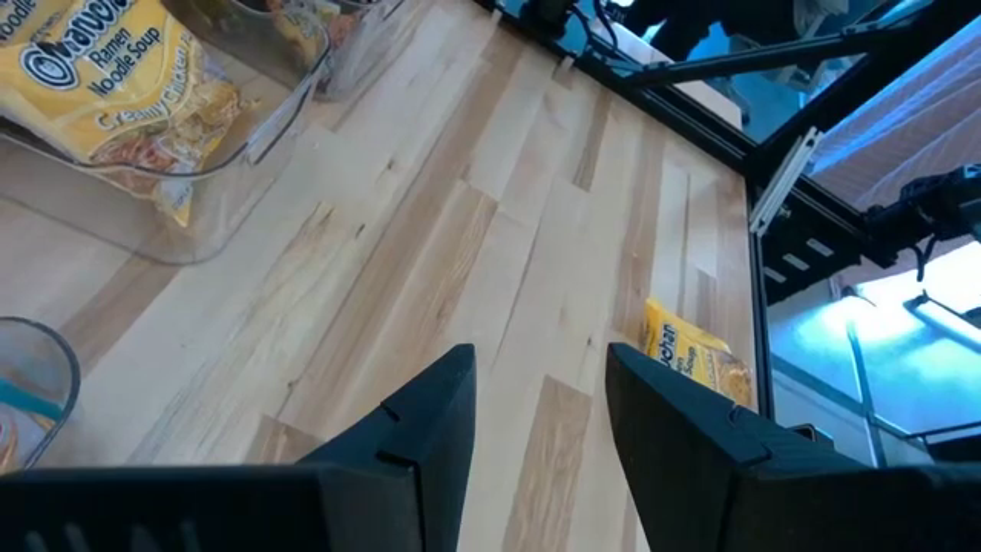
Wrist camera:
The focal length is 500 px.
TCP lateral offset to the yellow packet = 6.7 in to the right
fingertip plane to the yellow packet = 11.6 in
